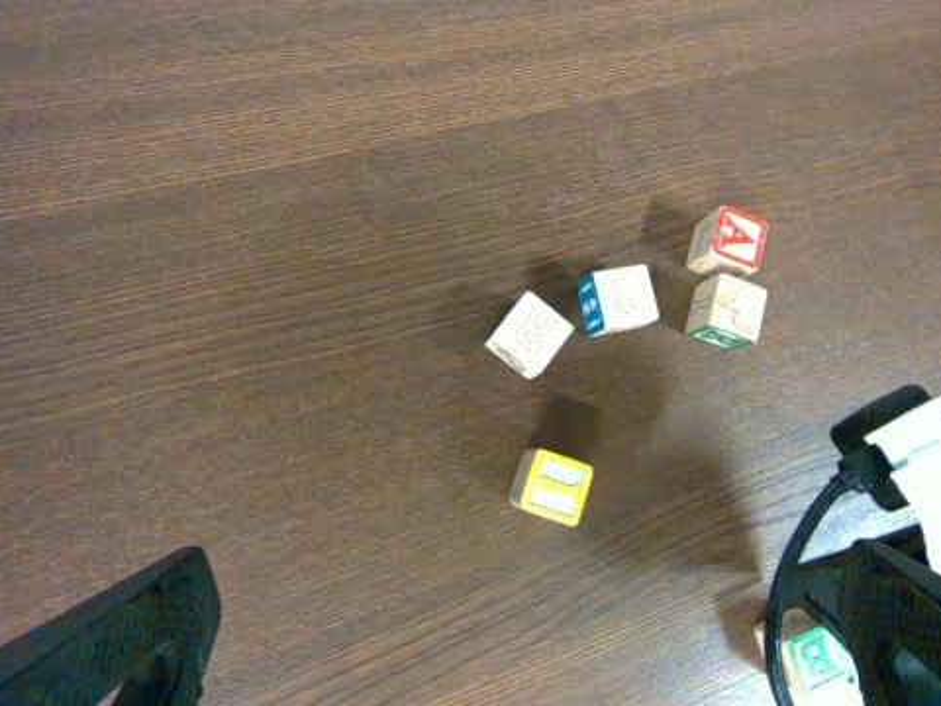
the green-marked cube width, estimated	0.039 m.
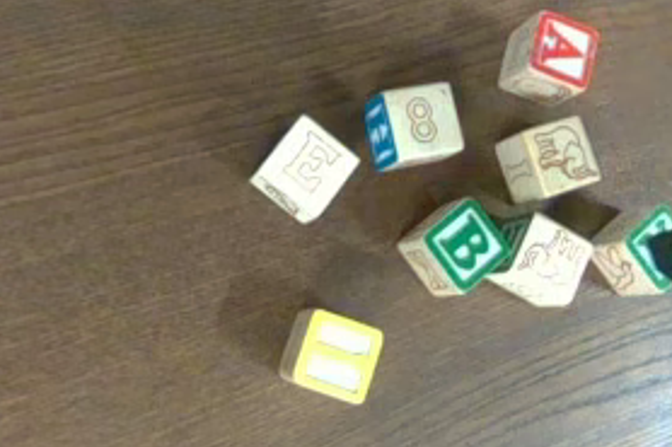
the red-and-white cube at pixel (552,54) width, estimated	0.041 m.
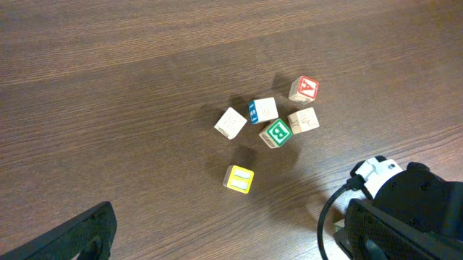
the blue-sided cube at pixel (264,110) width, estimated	0.040 m.
